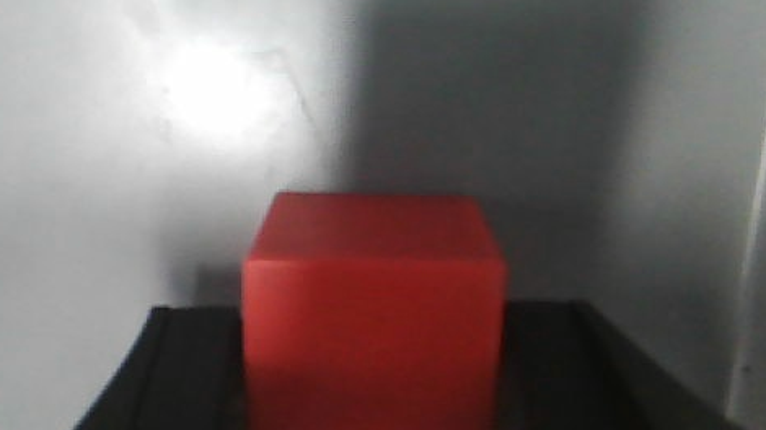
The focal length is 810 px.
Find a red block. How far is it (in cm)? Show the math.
Pixel: (374, 295)
Opposite edges: (245, 341), (499, 347)
Apparent size = √((499 − 245)² + (347 − 341)²) = 254 px
Real size ≈ 3.3 cm
Depth = focal length × real size / apparent size = 810 × 3.3 / 254 = 10.5 cm
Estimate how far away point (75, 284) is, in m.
0.144
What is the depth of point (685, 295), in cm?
14.3
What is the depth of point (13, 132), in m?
0.138
